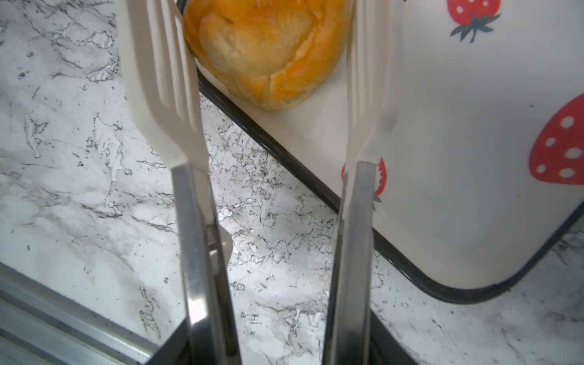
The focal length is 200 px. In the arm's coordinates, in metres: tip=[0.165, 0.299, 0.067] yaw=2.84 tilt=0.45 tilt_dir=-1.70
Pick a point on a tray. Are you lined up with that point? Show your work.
Tray: at (443, 158)
Spot straight below the gripper: (287, 247)
Error right in the image ≈ 0.104 m
Error up in the image ≈ 0.060 m
Image right, in the arm's axes = (cos(yaw), sin(yaw)) = (cos(2.84), sin(2.84)) = (-0.955, 0.297)
Image up, in the arm's axes = (-sin(yaw), cos(yaw)) = (-0.297, -0.955)
Move = error right × image right + error up × image up = 0.104 × (-0.955, 0.297) + 0.060 × (-0.297, -0.955) = (-0.117, -0.026) m
Goal = tip + move = (0.165, 0.299) + (-0.117, -0.026) = (0.048, 0.273) m
Distance to move = √((-0.117)² + (-0.026)²) = 0.120 m
Lined up (within 0.02 m)? 0.120 ≥ 0.02, so no
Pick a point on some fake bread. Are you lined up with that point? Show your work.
Fake bread: at (265, 47)
Spot straight below the gripper: (287, 247)
Error right in the image ≈ -0.007 m
Error up in the image ≈ 0.104 m
Image right, in the arm's axes = (cos(yaw), sin(yaw)) = (cos(2.84), sin(2.84)) = (-0.955, 0.297)
Image up, in the arm's axes = (-sin(yaw), cos(yaw)) = (-0.297, -0.955)
Move = error right × image right + error up × image up = -0.007 × (-0.955, 0.297) + 0.104 × (-0.297, -0.955) = (-0.024, -0.101) m
Goal = tip + move = (0.165, 0.299) + (-0.024, -0.101) = (0.141, 0.198) m
Distance to move = √((-0.024)² + (-0.101)²) = 0.104 m
Lined up (within 0.02 m)? 0.104 ≥ 0.02, so no
